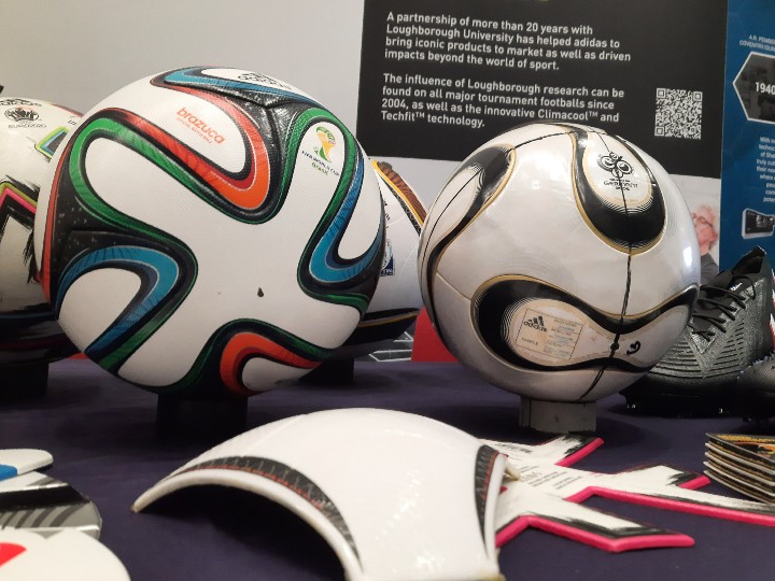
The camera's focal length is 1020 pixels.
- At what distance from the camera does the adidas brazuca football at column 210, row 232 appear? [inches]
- Depth: 25.1 inches.
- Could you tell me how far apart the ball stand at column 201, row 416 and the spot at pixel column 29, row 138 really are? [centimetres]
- Approximately 25.8 centimetres.
